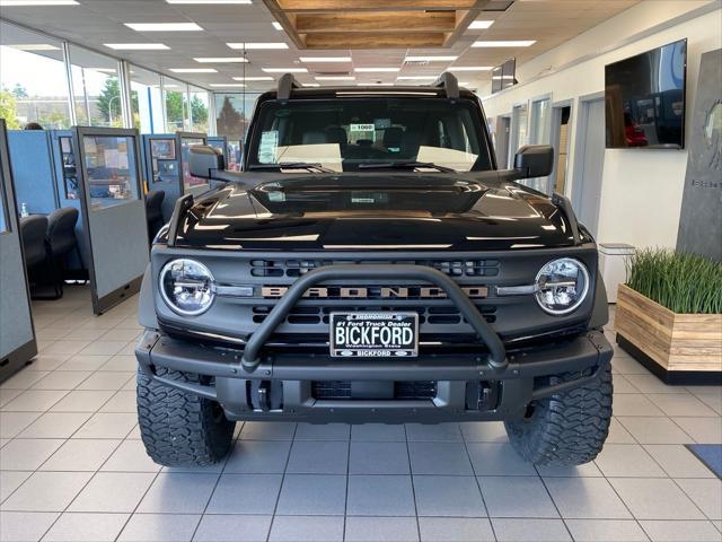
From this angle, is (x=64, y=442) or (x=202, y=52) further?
(x=202, y=52)

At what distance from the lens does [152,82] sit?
1415cm

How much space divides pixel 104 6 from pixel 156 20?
37.1 inches

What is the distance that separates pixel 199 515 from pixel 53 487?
0.65 meters

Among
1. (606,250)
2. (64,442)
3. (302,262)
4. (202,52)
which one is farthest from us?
(202,52)

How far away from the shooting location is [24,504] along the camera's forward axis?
2104 mm

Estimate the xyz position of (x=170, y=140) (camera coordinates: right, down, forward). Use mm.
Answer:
(-2357, -1615, 6980)

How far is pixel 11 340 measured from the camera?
3.34 m

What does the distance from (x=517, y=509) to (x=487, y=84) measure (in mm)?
15179

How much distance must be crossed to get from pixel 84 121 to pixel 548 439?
10881mm

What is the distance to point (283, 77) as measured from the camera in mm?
2812

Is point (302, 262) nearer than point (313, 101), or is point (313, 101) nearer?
point (302, 262)

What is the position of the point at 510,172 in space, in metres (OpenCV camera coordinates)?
(0.68, -0.45, 2.55)

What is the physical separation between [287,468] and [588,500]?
1189 mm

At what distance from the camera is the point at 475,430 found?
266 cm

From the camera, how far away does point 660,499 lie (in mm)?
2131

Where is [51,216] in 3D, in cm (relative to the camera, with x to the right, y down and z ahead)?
(-268, -47, 487)

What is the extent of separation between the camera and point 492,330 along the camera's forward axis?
162 centimetres

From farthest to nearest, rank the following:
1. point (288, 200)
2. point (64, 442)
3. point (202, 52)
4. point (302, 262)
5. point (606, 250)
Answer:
1. point (202, 52)
2. point (606, 250)
3. point (64, 442)
4. point (288, 200)
5. point (302, 262)

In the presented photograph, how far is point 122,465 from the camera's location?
7.73 ft

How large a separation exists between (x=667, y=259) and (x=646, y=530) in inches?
81.9

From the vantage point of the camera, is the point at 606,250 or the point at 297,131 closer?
the point at 297,131

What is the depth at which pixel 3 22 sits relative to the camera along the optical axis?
803cm
